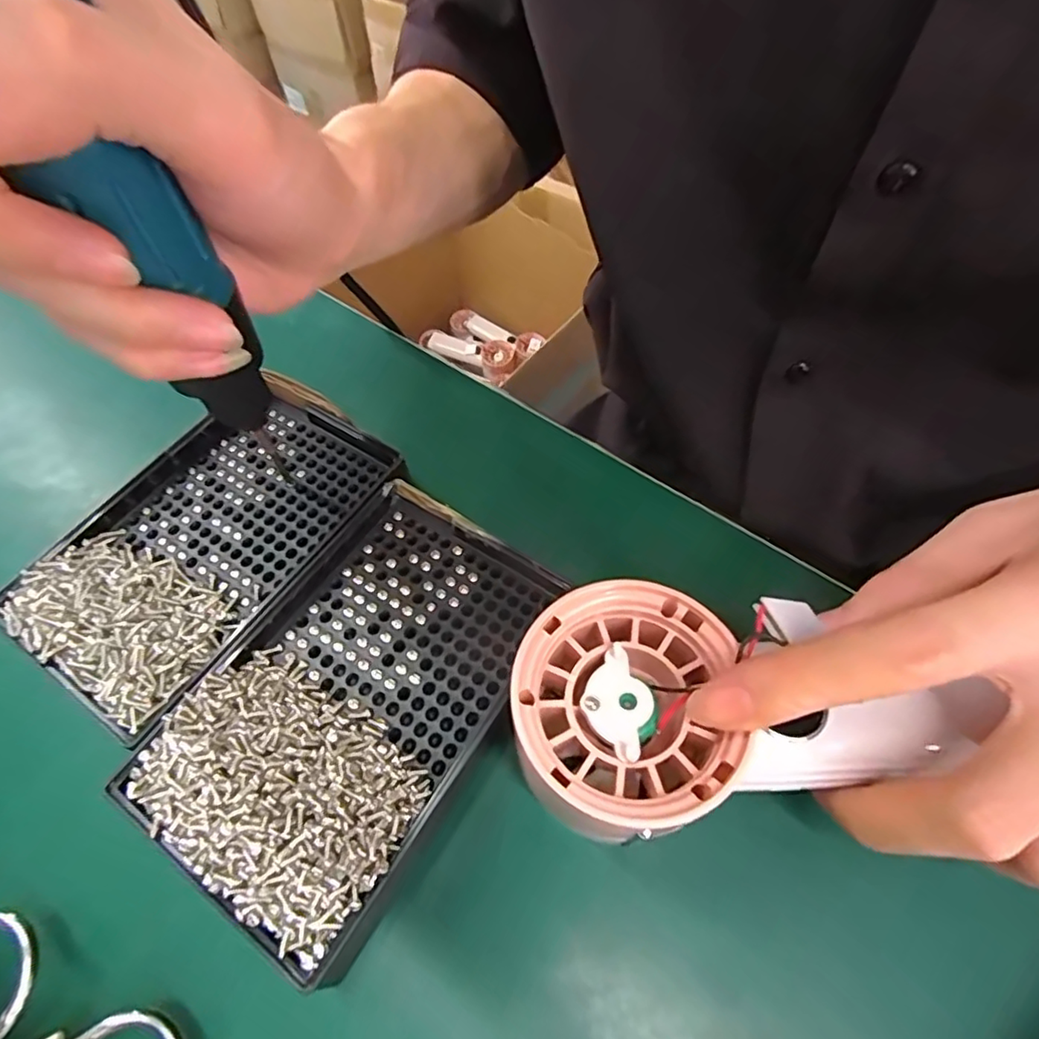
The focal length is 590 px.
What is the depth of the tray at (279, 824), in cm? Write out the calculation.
Edges: (520, 553), (224, 913)
Actual size ≈ 15.2 cm
Apparent size = sqrt((520 - 224)^2 + (913 - 553)^2) = 466 px
Depth = focal length * actual size / apparent size = 590 * 15.2 / 466 = 19.2 cm
